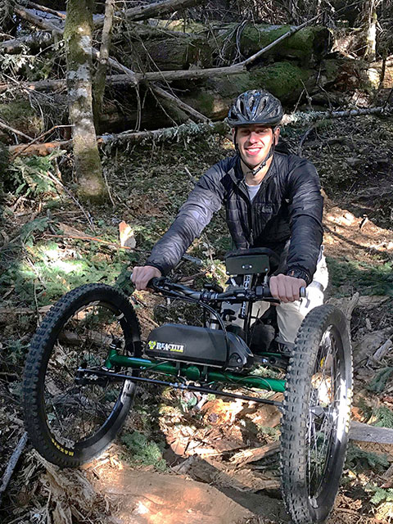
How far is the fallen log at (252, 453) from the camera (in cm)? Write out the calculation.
Opposite edges: (230, 461), (279, 447)
Real size ~ 38.5 cm
Size in pixels = sqrt((279 - 230)**2 + (461 - 447)**2) = 51 px
Focal length ~ 500 px
Distance = focal length * real size / size in pixels = 500 * 38.5 / 51 = 377.5 cm
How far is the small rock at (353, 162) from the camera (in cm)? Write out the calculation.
Opposite edges: (346, 162), (362, 160)
Real size ~ 36.3 cm
Size in pixels = sqrt((362 - 346)**2 + (162 - 160)**2) = 16 px
Distance = focal length * real size / size in pixels = 500 * 36.3 / 16 = 1134.4 cm
